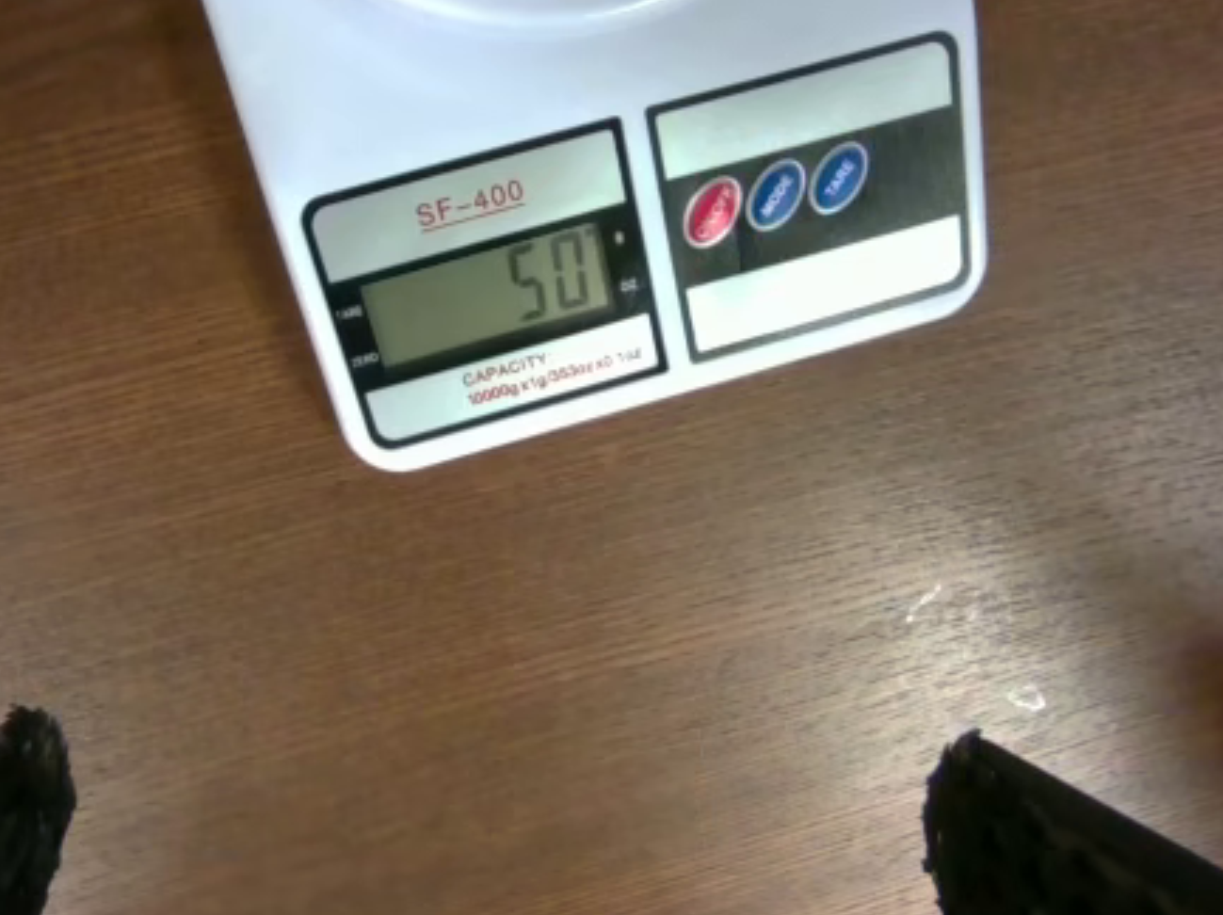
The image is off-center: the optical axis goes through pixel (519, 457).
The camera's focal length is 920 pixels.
> How is the grey display positioned relative to the camera? Give its x, y, z in inches, where the axes are x right, y down, z forward.
(0.1, -1.5, 7.7)
